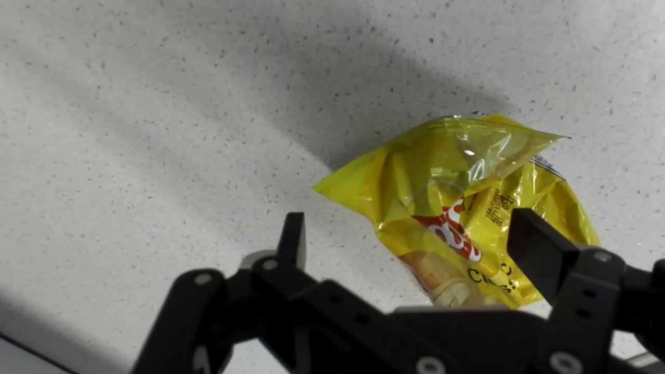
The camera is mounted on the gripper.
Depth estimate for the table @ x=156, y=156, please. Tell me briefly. Looks like 25.3 centimeters.
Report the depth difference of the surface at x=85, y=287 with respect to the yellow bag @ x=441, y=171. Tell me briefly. About 15.7 centimeters.
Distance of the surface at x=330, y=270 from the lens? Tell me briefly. 28.1 centimeters, roughly.
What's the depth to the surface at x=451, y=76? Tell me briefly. I'd say 19.8 centimeters.
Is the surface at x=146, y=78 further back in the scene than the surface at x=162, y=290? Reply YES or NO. NO
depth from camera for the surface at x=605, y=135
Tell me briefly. Roughly 20.1 centimeters.
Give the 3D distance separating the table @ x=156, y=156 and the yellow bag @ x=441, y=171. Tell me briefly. Looks like 18.5 centimeters.
